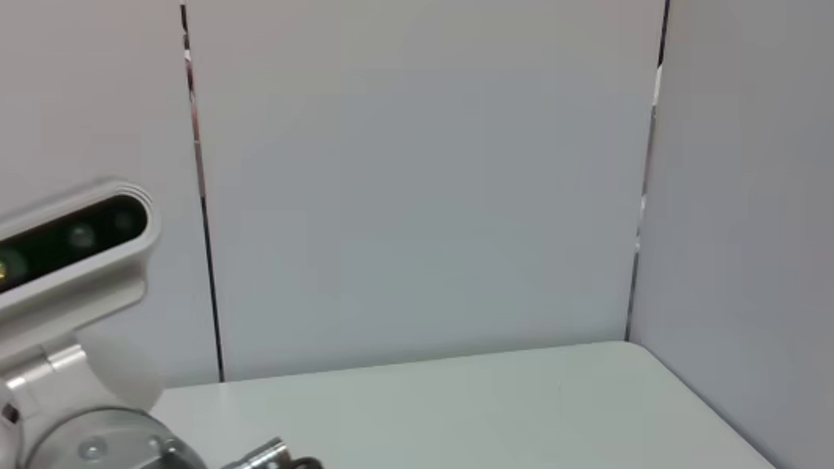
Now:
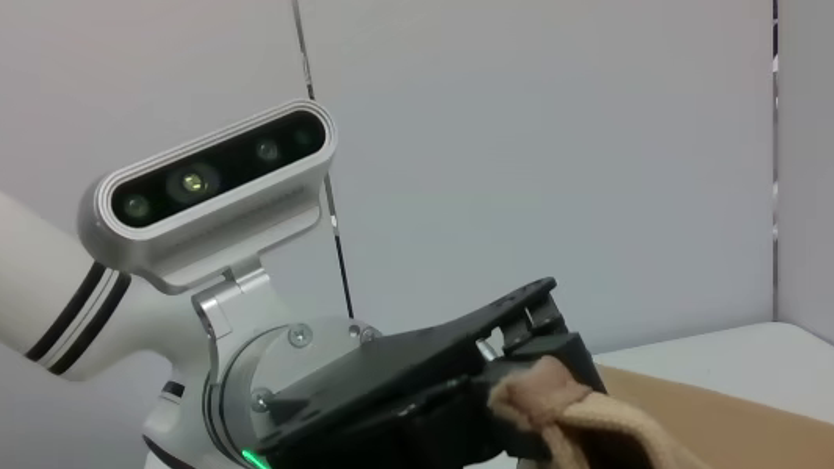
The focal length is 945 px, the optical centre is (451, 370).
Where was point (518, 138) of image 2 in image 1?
[390, 136]
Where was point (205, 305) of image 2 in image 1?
[12, 384]
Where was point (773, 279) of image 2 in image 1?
[627, 293]
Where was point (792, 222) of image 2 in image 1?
[649, 243]
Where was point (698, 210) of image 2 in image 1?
[562, 222]
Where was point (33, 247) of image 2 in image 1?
out of view
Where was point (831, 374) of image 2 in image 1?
[667, 398]
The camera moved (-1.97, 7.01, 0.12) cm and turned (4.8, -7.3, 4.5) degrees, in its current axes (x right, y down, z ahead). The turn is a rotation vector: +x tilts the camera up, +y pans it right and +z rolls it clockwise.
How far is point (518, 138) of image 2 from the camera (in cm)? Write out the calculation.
Match in image 1: (390, 136)
Lens distortion: small
Corrected for the turn = (390, 136) rotated by (-4.8, 7.3, -4.5) degrees = (496, 219)
Shift in y = 219 - 138 = 81 px
Pixels from centre = 219 - 370 = -151 px
Depth = (focal length * move down - pixels from centre * move ahead) / shift = (945 * 7.01 - (-151) * 0.12) / 81 = (6624.45 - (-18.12)) / 81 = 6642.57 / 81 = 82.0 cm
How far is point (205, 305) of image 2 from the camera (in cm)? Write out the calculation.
Match in image 1: (12, 384)
Lens distortion: small
Corrected for the turn = (12, 384) rotated by (-4.8, 7.3, -4.5) degrees = (154, 489)
Shift in y = 489 - 305 = 184 px
Pixels from centre = 489 - 370 = 119 px
Depth = (focal length * move down - pixels from centre * move ahead) / shift = (945 * 7.01 - 119 * 0.12) / 184 = (6624.45 - 14.28) / 184 = 6610.17 / 184 = 35.9 cm
